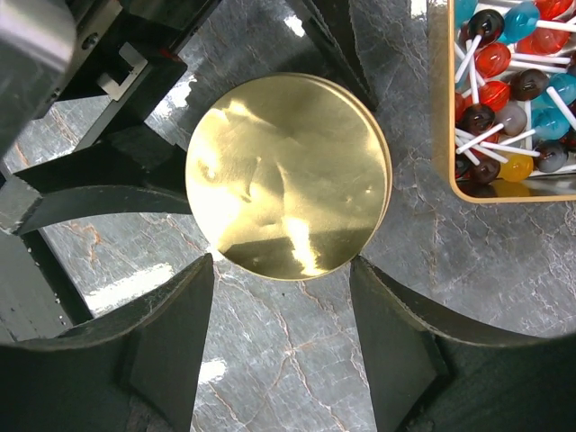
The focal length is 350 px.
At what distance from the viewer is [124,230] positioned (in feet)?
0.79

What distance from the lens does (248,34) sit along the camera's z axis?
190mm

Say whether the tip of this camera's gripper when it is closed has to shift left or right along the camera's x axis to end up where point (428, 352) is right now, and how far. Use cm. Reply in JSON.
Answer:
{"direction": "right", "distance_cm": 3.0}

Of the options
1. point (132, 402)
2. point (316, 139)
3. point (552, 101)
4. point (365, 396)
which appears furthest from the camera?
point (365, 396)

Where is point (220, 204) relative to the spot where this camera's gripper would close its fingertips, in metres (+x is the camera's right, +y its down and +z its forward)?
(-0.025, -0.026, -0.004)

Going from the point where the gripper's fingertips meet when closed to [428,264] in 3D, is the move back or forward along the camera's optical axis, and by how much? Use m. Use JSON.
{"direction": "forward", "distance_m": 0.054}

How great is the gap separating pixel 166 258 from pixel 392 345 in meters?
0.18

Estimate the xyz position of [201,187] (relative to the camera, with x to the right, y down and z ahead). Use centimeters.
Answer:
(-3.5, -1.2, 14.5)

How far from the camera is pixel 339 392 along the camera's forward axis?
0.24m

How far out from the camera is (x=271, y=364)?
24.6 centimetres

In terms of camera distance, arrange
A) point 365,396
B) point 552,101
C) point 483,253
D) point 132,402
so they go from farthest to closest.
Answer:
point 365,396
point 483,253
point 552,101
point 132,402

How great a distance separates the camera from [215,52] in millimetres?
196

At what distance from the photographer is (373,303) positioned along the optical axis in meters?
0.11

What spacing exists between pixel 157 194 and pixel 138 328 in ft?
0.27

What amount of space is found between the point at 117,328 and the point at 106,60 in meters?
0.10

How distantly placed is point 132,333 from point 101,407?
0.052 feet

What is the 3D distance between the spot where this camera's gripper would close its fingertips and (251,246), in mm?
15

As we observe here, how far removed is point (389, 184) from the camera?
0.13m

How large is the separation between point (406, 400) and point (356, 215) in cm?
6.7

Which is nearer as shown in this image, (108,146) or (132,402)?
(132,402)

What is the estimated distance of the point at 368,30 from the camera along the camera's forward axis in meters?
0.18

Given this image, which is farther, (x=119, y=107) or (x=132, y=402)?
(x=119, y=107)

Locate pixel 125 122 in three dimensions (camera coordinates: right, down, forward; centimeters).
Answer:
(-7.4, -4.3, 16.1)

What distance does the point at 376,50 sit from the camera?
179 mm

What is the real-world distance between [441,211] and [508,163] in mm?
41

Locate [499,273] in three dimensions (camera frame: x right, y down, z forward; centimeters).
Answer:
(11.9, 3.2, 19.6)

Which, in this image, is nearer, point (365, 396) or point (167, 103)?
point (167, 103)
